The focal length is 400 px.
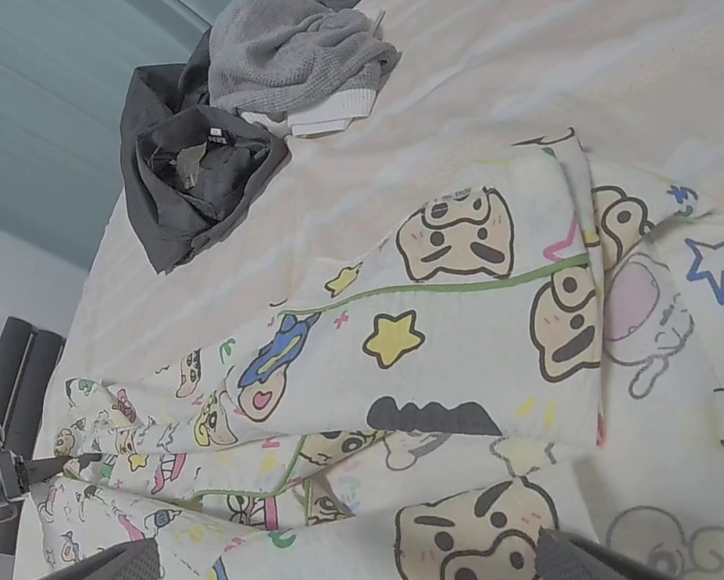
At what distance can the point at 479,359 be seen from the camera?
13.1 centimetres

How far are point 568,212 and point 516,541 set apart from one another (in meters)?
0.108

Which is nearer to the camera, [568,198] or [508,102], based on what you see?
[568,198]

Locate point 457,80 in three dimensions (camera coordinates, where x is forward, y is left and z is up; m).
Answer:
(0.242, -0.061, 0.133)

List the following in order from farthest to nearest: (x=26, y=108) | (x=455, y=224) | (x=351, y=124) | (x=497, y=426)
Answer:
(x=26, y=108), (x=351, y=124), (x=455, y=224), (x=497, y=426)

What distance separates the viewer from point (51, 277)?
1990mm

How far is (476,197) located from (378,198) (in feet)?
0.293

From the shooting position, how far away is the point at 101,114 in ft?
4.935

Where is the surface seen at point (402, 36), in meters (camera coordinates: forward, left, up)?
(0.337, -0.038, 0.228)

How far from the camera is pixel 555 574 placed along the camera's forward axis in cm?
7.6

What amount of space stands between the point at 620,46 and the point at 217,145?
0.341 meters

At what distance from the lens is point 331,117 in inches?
12.44

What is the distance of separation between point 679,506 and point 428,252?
124 millimetres

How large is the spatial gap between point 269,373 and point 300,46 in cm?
30.4

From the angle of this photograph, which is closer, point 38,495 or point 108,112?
point 38,495

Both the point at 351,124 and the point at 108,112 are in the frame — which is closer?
the point at 351,124

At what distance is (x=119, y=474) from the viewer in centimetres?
27.0

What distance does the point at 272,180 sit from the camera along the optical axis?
35.7 centimetres

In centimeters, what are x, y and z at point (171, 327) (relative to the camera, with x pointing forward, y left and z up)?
(36.7, 18.5, -3.3)

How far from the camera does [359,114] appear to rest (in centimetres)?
30.4

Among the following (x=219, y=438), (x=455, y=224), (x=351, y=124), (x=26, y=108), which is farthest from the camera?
(x=26, y=108)

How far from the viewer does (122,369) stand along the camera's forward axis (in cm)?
41.8

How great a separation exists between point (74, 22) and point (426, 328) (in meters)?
1.812
